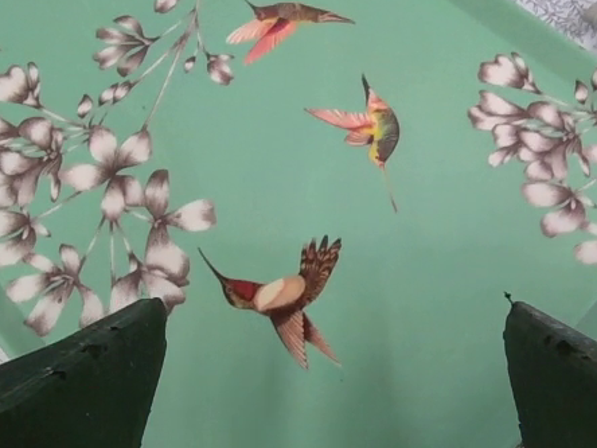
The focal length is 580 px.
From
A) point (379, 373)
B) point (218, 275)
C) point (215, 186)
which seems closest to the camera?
point (379, 373)

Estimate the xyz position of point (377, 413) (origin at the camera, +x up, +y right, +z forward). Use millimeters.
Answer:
(-80, 33, 240)

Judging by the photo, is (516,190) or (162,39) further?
(162,39)

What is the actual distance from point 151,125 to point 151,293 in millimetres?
94

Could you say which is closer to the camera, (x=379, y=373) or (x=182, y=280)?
(x=379, y=373)

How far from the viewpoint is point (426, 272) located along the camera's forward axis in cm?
26.6

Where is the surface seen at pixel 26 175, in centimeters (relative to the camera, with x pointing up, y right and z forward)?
(2.4, -13.8, 30.5)

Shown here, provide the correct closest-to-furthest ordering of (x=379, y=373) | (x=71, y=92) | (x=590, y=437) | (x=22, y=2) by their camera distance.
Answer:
(x=590, y=437) → (x=379, y=373) → (x=71, y=92) → (x=22, y=2)

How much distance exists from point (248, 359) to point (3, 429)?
177 millimetres

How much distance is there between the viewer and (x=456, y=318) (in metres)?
0.255

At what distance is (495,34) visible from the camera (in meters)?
0.326

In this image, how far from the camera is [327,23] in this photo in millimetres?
337

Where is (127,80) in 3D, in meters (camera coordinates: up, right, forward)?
(0.079, -0.094, 0.327)

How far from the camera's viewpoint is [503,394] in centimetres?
23.9

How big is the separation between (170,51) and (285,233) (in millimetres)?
133

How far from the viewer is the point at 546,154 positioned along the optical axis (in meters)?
0.290

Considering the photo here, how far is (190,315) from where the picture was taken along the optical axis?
265 mm

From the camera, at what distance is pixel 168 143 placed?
0.306m

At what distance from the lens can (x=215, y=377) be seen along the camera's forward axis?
0.826 ft

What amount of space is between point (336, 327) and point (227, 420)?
6.1cm

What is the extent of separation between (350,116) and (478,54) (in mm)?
84

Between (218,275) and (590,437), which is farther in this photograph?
(218,275)

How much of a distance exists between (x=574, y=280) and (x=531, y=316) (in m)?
0.153
